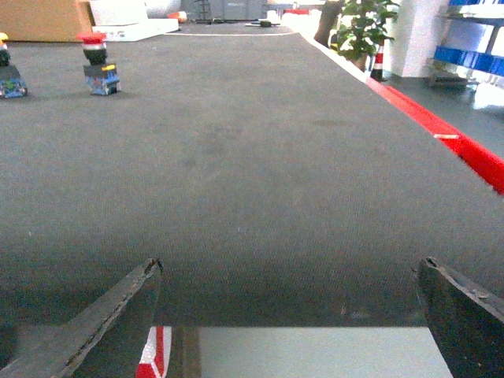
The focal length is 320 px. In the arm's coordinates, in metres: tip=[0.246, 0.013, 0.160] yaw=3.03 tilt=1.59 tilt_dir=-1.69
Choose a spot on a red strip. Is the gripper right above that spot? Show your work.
Red strip: pixel (487, 164)
Spot straight below the gripper: (279, 360)
Gap right in the image ≈ 0.205 m
Gap up in the image ≈ 0.197 m
Image right, in the arm's axes = (cos(yaw), sin(yaw)) = (cos(3.03), sin(3.03)) = (-0.994, 0.111)
Image up, in the arm's axes = (-sin(yaw), cos(yaw)) = (-0.111, -0.994)
Move = gap right × image right + gap up × image up = 0.205 × (-0.994, 0.111) + 0.197 × (-0.111, -0.994) = (-0.226, -0.173) m
Target = tip + move = (0.246, 0.013) + (-0.226, -0.173) = (0.020, -0.160) m
Length of the move = √((-0.226)² + (-0.173)²) = 0.285 m
Lined up (within 0.02 m)? 0.285 ≥ 0.02, so no
